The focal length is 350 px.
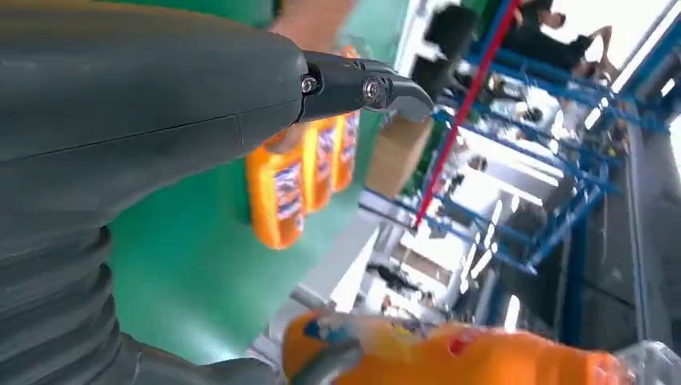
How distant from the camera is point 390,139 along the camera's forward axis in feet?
3.377

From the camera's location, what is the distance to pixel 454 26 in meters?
0.930

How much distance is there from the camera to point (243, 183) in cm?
50.4
